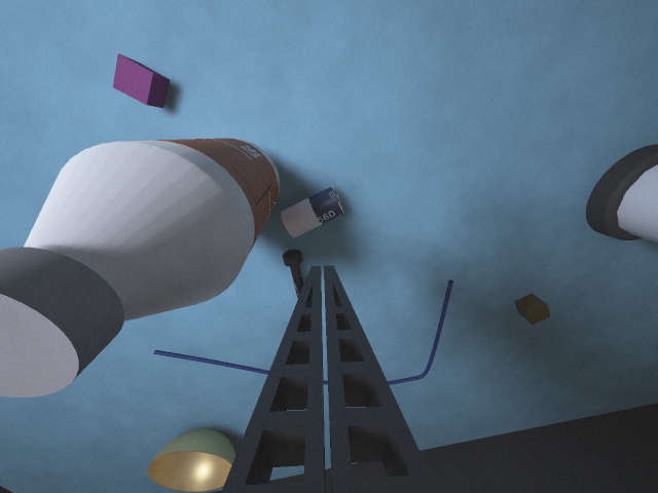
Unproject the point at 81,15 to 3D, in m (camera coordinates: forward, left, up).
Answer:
(0.153, 0.161, 0.150)

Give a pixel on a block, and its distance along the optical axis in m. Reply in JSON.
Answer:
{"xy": [140, 82], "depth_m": 0.153}

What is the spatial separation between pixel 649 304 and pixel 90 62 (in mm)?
634

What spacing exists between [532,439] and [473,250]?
1.462 ft

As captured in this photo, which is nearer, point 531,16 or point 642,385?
point 531,16

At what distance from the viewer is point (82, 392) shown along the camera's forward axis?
29.9cm

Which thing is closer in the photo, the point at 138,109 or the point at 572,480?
the point at 138,109

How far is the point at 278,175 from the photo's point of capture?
0.656ft

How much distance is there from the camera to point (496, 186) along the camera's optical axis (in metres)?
0.222

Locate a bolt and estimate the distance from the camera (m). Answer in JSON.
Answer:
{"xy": [293, 262], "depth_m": 0.220}

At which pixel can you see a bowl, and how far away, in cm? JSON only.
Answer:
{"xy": [193, 464], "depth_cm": 36.0}

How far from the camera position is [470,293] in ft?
0.905

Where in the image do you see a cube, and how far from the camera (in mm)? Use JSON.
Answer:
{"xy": [533, 308], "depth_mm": 268}

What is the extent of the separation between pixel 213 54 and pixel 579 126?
30.4 centimetres

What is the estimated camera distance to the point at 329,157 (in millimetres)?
201

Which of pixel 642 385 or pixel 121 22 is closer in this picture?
pixel 121 22

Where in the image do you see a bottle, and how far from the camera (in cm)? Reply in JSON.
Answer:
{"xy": [126, 249], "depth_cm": 6.2}

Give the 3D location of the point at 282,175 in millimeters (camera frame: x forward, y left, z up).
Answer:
(204, 41, 62)

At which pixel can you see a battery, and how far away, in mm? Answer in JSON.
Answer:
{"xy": [312, 212], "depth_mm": 194}

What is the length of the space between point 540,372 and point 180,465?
0.557 metres

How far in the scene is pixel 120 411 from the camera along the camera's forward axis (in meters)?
0.320

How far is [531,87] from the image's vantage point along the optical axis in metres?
0.189

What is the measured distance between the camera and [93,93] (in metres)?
0.170
